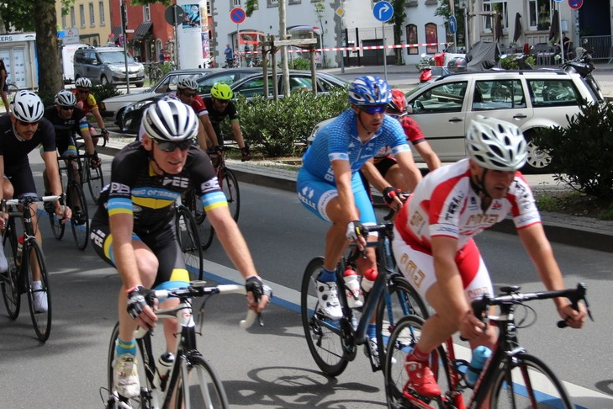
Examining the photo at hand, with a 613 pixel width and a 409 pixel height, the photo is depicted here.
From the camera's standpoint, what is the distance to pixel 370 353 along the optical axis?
5.98 m

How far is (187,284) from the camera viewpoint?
485cm

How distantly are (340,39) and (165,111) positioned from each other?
55.3m

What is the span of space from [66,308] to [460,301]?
520 cm

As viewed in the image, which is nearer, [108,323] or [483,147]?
[483,147]

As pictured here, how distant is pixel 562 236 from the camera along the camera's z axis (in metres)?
10.7

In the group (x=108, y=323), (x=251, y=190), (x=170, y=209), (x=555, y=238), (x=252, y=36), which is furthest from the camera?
(x=252, y=36)

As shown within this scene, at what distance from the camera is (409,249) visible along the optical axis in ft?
15.9

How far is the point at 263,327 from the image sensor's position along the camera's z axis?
7.70 metres

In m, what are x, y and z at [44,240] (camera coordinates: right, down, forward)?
(-3.06, 0.42, 12.07)

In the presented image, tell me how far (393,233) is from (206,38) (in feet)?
159

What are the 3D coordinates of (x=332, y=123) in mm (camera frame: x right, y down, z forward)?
(162, -505, 6386)

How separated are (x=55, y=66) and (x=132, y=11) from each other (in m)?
48.6

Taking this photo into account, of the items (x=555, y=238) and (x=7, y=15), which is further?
(x=7, y=15)

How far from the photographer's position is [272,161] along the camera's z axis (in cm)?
1808

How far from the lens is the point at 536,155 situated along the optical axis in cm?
1550

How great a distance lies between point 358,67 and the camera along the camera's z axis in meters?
56.4

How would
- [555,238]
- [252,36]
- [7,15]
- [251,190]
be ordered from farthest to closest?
[252,36]
[7,15]
[251,190]
[555,238]

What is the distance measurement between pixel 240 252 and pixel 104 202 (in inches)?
36.4

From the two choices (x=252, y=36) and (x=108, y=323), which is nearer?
(x=108, y=323)

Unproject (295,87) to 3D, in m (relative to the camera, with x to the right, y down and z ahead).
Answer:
(-0.24, -2.54, 22.38)

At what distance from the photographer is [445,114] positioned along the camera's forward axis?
15967mm

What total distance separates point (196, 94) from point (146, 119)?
704cm
